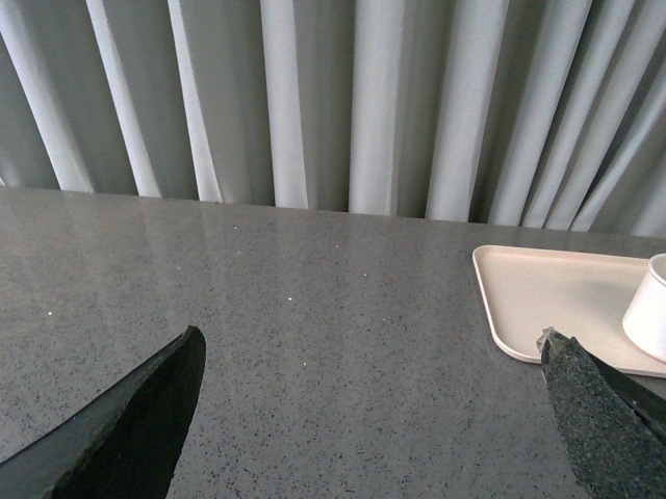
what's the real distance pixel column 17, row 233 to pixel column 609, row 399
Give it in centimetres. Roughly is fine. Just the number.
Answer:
78
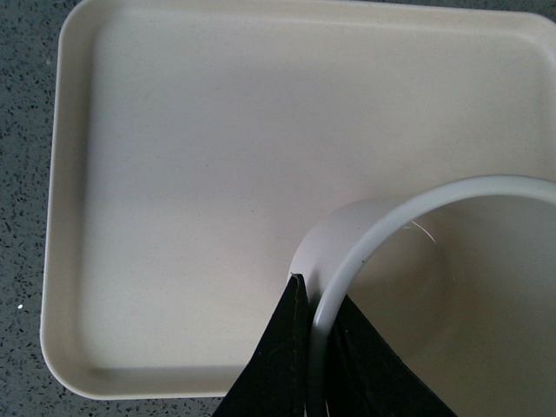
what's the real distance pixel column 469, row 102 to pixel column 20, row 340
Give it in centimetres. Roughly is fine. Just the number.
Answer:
29
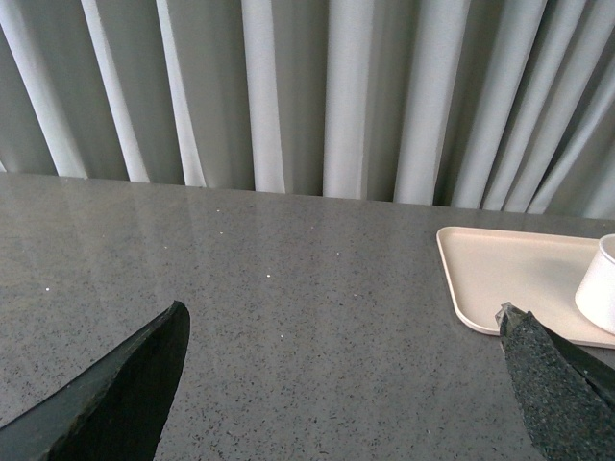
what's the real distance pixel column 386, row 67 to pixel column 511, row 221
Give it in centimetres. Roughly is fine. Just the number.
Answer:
33
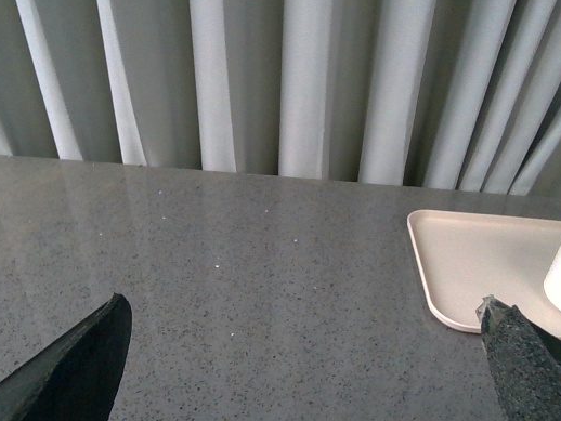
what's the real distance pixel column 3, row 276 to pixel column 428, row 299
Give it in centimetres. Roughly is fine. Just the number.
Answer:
46
